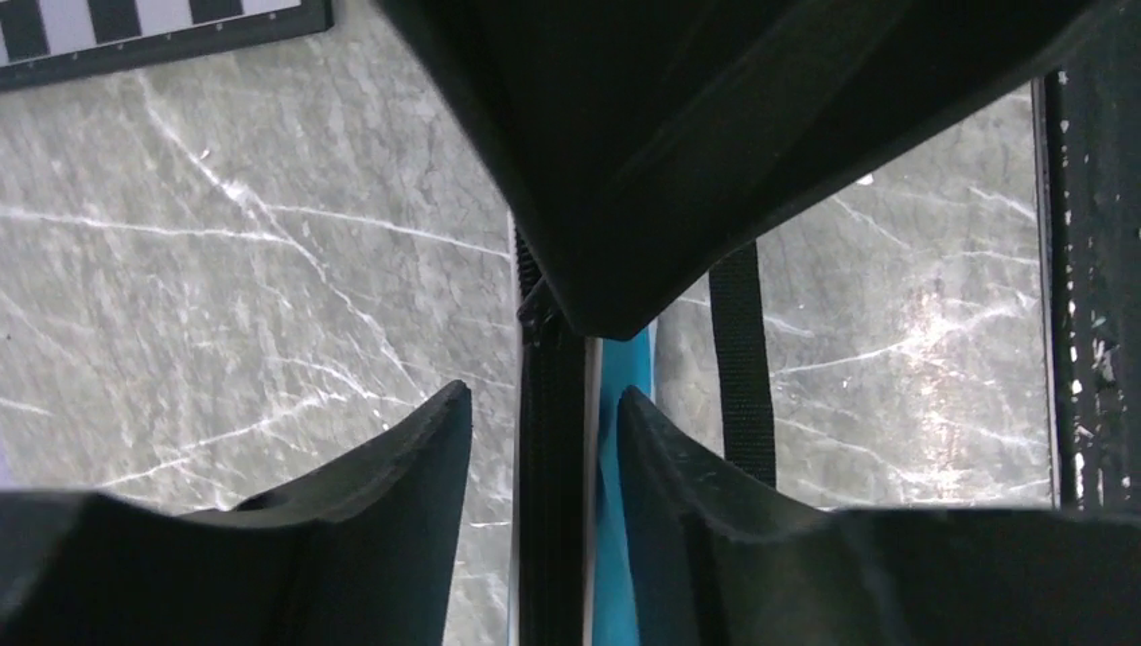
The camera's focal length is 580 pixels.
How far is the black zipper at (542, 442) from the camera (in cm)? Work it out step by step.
Real span ≈ 1.3 cm
Edges: (518, 442), (584, 442)
Span in the image = 584 − 518 = 66 px
Distance = focal length × real span / span in the image = 580 × 1.3 / 66 = 11.4 cm
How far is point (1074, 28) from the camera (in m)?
0.050
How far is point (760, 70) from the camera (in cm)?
6.0
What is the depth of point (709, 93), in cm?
6.2
